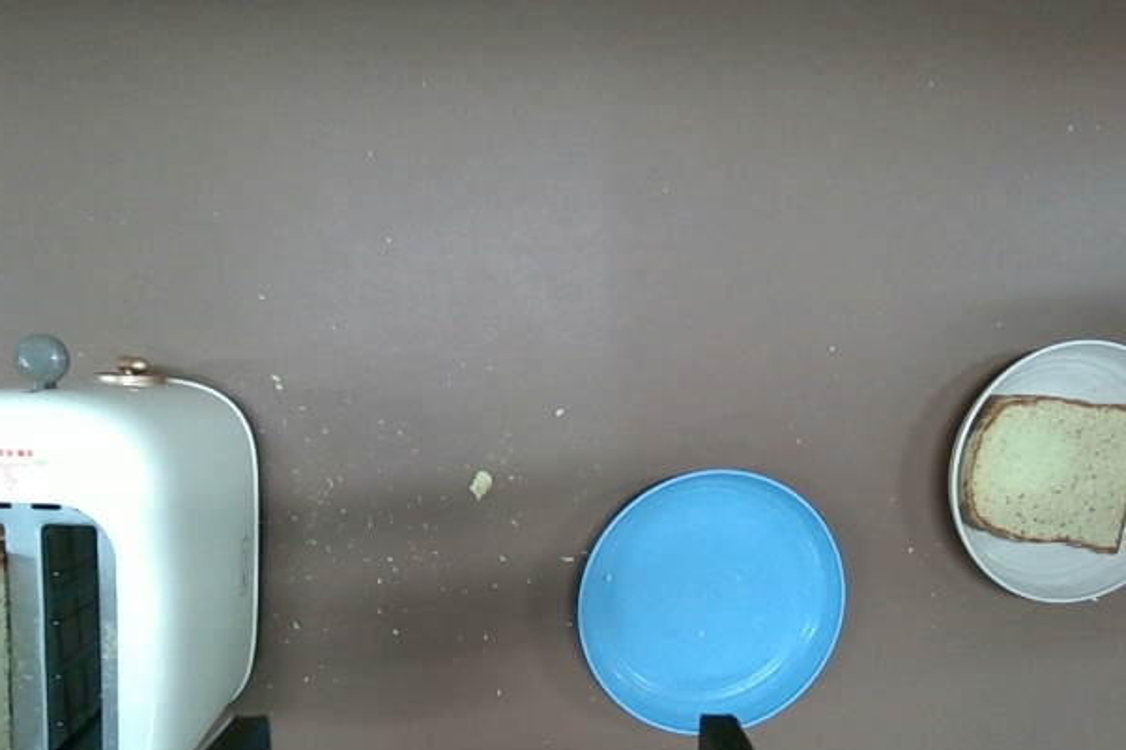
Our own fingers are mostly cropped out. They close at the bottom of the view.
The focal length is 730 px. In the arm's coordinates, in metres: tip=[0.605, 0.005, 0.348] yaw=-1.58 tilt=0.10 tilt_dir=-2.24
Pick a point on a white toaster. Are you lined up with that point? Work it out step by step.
White toaster: at (118, 477)
Going straight down, the gripper lands at: (478, 469)
Gap right in the image ≈ -0.169 m
Gap up in the image ≈ 0.029 m
Image right, in the arm's axes = (cos(yaw), sin(yaw)) = (cos(-1.58), sin(-1.58)) = (-0.009, -1.000)
Image up, in the arm's axes = (-sin(yaw), cos(yaw)) = (1.000, -0.009)
Move = gap right · image right + gap up · image up = -0.169 · (-0.009, -1.000) + 0.029 · (1.000, -0.009) = (0.031, 0.169) m
Goal = tip + move = (0.605, 0.005) + (0.031, 0.169) = (0.636, 0.174) m
Length of the move = √(0.031² + 0.169²) = 0.172 m
Lined up (within 0.02 m)? 0.172 ≥ 0.02, so no
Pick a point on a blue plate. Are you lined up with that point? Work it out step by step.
Blue plate: at (711, 580)
Going straight down, the gripper lands at: (478, 469)
Gap right in the image ≈ 0.170 m
Gap up in the image ≈ -0.088 m
Image right, in the arm's axes = (cos(yaw), sin(yaw)) = (cos(-1.58), sin(-1.58)) = (-0.009, -1.000)
Image up, in the arm's axes = (-sin(yaw), cos(yaw)) = (1.000, -0.009)
Move = gap right · image right + gap up · image up = 0.170 · (-0.009, -1.000) + (-0.088) · (1.000, -0.009) = (-0.090, -0.169) m
Goal = tip + move = (0.605, 0.005) + (-0.090, -0.169) = (0.515, -0.164) m
Length of the move = √((-0.090)² + (-0.169)²) = 0.191 m
Lined up (within 0.02 m)? 0.191 ≥ 0.02, so no
